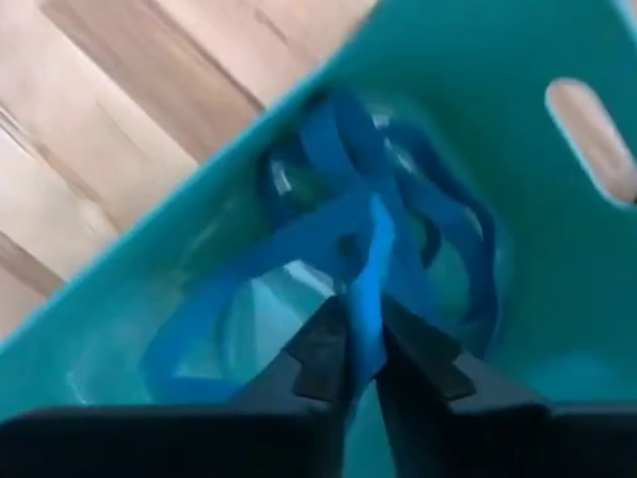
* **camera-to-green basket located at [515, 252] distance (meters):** 0.24
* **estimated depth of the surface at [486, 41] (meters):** 0.15
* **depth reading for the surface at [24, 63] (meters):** 0.20
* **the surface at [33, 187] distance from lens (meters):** 0.20
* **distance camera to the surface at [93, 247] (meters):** 0.21
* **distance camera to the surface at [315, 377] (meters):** 0.06
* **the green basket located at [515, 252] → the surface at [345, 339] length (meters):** 0.19
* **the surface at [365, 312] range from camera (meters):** 0.09
